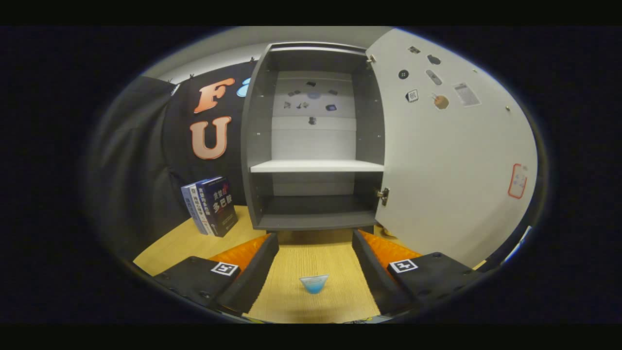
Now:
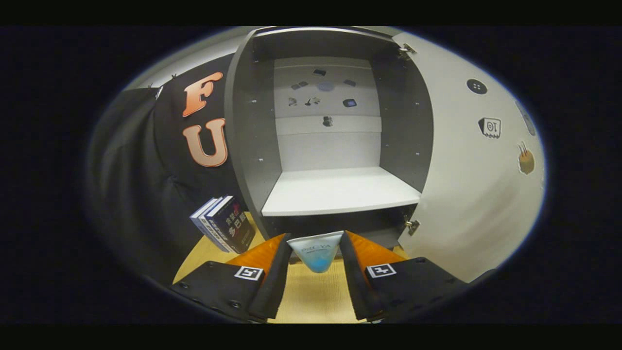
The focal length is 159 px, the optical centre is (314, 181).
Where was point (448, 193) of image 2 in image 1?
[403, 151]
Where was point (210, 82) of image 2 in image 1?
[223, 86]
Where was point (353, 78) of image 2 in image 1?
[336, 89]
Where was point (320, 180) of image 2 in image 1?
[303, 161]
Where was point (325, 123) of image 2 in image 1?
[310, 122]
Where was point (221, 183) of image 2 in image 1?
[215, 175]
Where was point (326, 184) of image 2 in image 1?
[307, 162]
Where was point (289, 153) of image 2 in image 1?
[280, 144]
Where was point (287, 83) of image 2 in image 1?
[285, 91]
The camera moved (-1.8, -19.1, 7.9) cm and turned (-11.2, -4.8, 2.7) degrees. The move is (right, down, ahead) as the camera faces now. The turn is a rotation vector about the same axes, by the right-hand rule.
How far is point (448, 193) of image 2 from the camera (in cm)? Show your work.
Match in image 1: (403, 151)
Lens distortion: too large to triangulate
Depth by eye ≈ 23.2 cm
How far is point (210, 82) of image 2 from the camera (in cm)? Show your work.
Match in image 1: (223, 86)
Lens distortion: too large to triangulate
Depth by eye ≈ 53.0 cm
